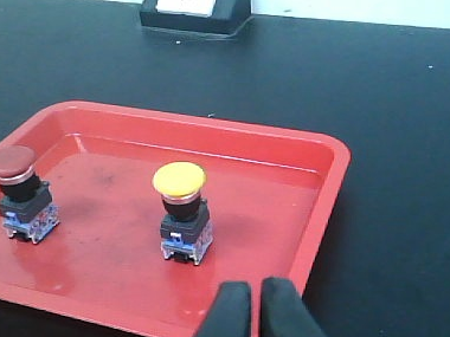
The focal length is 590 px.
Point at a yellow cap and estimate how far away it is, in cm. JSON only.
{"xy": [179, 179], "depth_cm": 43.1}
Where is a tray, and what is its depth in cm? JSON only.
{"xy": [101, 272], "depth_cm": 46.1}
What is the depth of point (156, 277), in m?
0.454
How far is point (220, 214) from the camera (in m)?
0.513
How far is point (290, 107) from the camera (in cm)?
66.6
